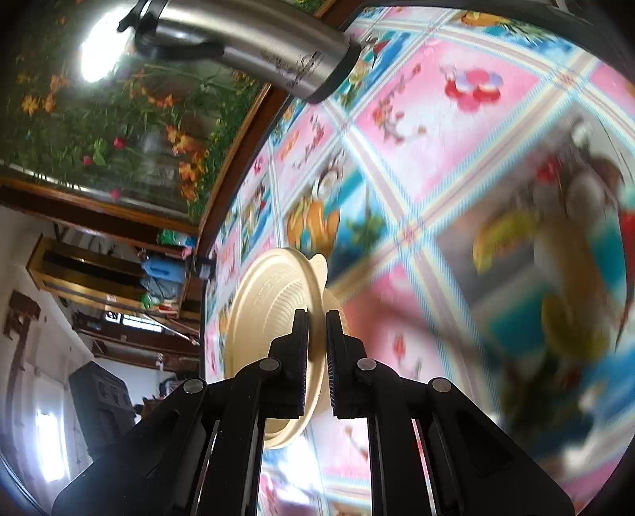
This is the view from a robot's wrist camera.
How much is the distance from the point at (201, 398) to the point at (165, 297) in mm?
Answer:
2065 millimetres
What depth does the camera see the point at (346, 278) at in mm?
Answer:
173 millimetres
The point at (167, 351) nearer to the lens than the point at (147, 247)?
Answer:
no
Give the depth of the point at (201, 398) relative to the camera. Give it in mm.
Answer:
60 millimetres
